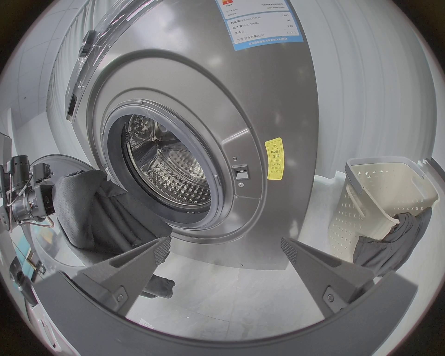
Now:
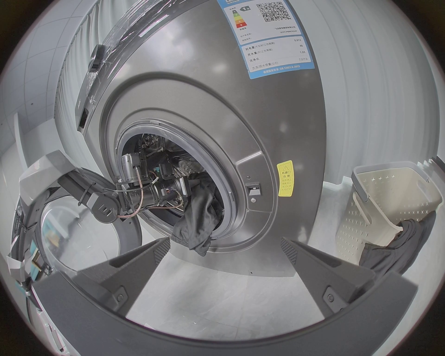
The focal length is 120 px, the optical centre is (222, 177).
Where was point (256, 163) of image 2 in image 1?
[243, 142]
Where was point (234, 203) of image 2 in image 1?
[221, 188]
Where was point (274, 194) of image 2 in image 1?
[263, 177]
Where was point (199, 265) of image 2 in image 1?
[190, 258]
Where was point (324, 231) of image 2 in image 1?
[316, 225]
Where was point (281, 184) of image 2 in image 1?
[270, 165]
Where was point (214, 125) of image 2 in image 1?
[198, 102]
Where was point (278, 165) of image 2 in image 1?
[266, 143]
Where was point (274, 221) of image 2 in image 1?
[264, 208]
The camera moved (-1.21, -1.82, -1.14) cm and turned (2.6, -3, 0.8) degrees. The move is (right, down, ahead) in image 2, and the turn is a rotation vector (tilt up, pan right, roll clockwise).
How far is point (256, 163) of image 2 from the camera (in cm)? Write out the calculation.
Same point in image 1: (243, 142)
Lens distortion: small
Without the rotation = (243, 142) rotated by (-2.6, 3, -0.8) degrees = (249, 147)
Disparity in y = 147 - 163 = -16 px
Pixels from centre = 147 - 177 = -30 px
Depth = (focal length × move down - pixels from centre × move ahead) / disparity = (120 × (-1.82) - (-30) × (-1.14)) / (-16) = (-218.4 - 34.2) / (-16) = -252.6 / (-16) = 15.8 cm
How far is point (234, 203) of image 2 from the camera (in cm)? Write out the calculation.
Same point in image 1: (221, 188)
Lens distortion: small
Without the rotation = (221, 188) rotated by (-2.6, 3, -0.8) degrees = (227, 194)
Disparity in y = 194 - 203 = -9 px, too small to triangulate
Depth by eye ≈ 20.1 cm
